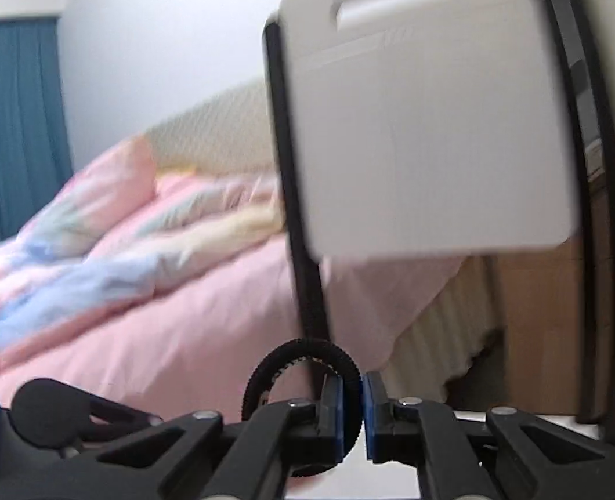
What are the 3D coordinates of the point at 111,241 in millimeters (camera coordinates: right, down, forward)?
(-430, -24, 876)

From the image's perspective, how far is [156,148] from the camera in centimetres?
187.0

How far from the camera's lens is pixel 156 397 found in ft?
1.227

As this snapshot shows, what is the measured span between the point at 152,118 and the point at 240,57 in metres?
0.667

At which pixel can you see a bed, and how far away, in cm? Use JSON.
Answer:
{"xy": [178, 327], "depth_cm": 43.9}

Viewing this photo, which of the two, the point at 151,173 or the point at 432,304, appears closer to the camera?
the point at 432,304

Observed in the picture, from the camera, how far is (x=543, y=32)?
1.011 feet

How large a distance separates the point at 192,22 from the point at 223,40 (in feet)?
0.809

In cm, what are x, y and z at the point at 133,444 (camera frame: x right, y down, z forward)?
(-3.5, 3.7, 7.3)

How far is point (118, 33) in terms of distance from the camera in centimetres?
209.6

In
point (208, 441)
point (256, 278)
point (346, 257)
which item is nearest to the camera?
point (208, 441)

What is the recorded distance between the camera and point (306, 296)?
49.8 cm

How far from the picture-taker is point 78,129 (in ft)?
8.339

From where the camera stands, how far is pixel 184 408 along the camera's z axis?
1.285 ft

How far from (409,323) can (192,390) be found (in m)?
0.440

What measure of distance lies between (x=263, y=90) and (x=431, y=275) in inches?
38.50

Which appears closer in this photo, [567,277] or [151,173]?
[567,277]

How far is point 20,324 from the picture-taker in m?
0.381
